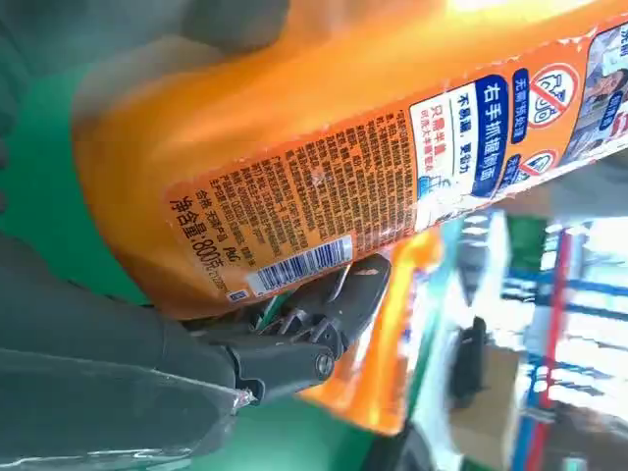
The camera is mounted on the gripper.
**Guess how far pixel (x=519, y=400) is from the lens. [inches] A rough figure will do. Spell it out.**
Thirty-seven inches.

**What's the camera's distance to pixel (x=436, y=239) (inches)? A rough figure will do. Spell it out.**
Nineteen inches.

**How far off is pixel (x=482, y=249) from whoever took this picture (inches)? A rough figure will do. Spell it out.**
Thirty-eight inches.

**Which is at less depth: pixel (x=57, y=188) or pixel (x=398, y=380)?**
Pixel (x=57, y=188).

